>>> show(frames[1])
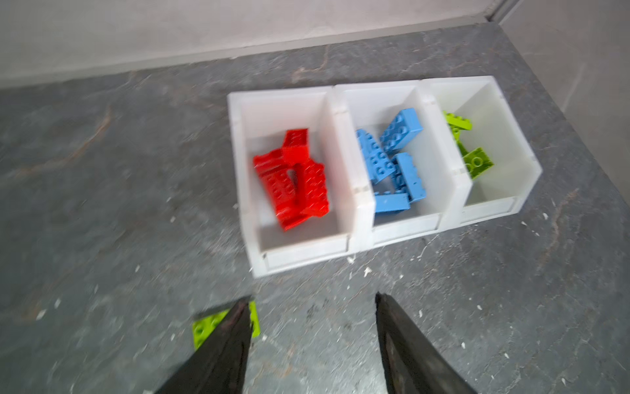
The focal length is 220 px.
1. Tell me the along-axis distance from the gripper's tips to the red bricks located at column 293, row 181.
Something like 19.8cm.
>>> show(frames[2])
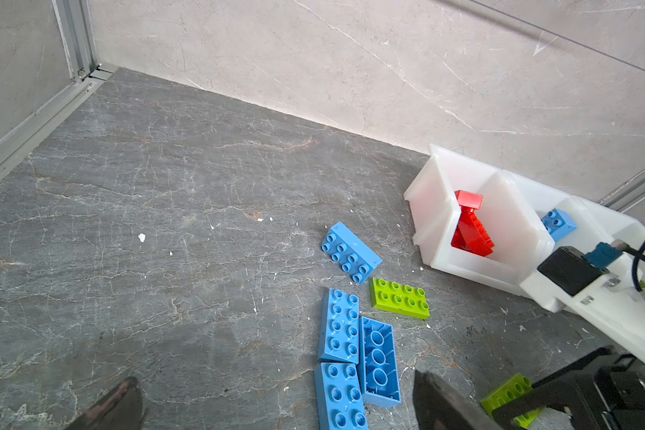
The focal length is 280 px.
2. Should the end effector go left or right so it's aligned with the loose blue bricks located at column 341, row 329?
Right, judging by the image.
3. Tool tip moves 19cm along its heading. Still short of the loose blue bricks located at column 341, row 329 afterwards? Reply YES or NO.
NO.
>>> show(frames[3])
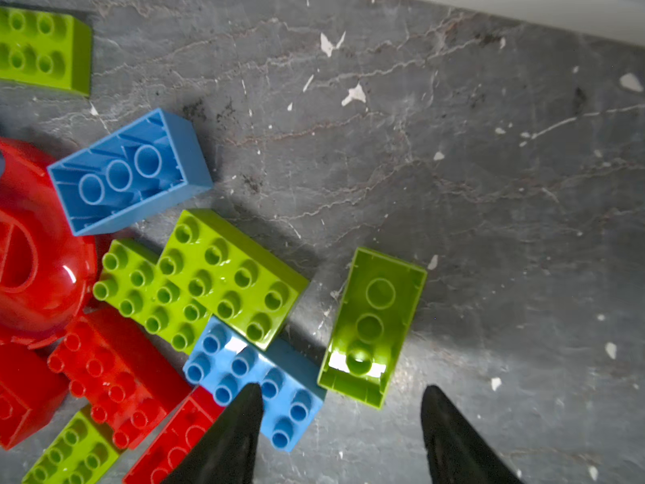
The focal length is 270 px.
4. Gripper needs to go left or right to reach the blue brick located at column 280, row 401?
That's left.
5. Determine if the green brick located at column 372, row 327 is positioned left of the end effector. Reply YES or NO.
NO.
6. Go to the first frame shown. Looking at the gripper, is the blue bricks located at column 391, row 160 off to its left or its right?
Right, no doubt.
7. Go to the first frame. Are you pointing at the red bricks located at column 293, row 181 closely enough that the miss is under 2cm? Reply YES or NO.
NO.
